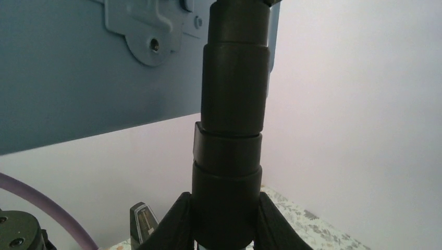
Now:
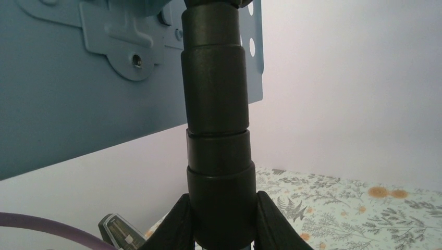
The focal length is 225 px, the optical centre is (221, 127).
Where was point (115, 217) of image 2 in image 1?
[146, 208]
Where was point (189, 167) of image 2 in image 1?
on the gripper
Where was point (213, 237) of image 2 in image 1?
on the gripper
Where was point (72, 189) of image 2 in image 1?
[117, 163]
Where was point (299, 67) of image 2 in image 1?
[374, 128]
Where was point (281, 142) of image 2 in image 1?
[324, 190]
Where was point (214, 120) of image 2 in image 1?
moved
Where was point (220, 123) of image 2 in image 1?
moved
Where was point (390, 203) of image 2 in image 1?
out of view
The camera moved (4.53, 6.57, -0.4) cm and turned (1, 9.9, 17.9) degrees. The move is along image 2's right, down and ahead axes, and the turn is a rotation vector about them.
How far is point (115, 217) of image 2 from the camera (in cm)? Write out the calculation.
In image 1: (146, 208)
Lens distortion: small
Corrected for the turn = (146, 208) rotated by (-1, -9.9, -17.9) degrees = (132, 245)
Disparity in y = 245 - 217 = 28 px
Pixels from centre = 245 - 127 = 118 px
Depth = (focal length * move down - pixels from centre * move ahead) / disparity = (225 * 6.57 - 118 * (-0.4)) / 28 = (1478.25 - (-47.2)) / 28 = 1525.45 / 28 = 54.5 cm
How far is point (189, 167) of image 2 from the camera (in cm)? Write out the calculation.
In image 1: it moves with the camera, so can't triangulate
Estimated depth: about 9.1 cm
